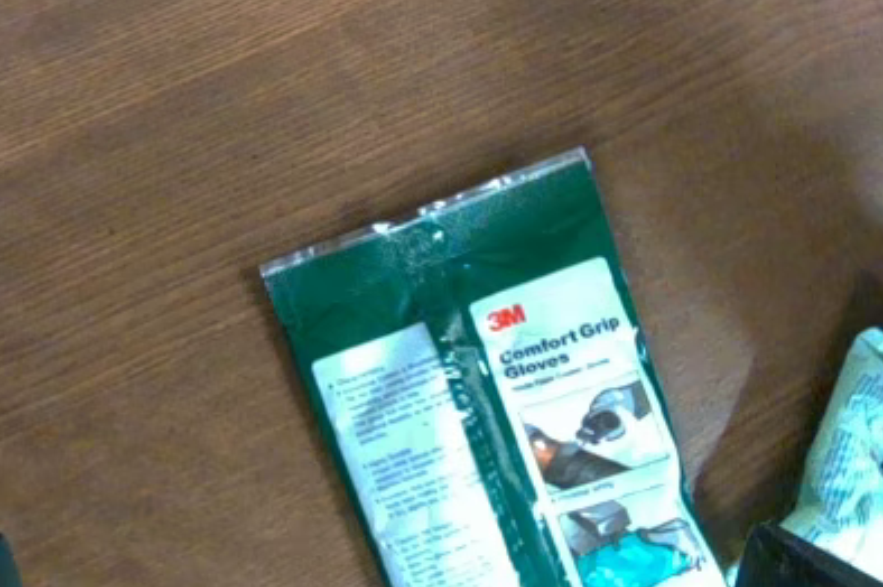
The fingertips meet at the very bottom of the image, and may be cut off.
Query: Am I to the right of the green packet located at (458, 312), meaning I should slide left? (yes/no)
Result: No
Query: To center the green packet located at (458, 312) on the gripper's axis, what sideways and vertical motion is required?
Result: 1.2 inches right / 2.4 inches down
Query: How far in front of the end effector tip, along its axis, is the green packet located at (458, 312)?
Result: 8.0 inches
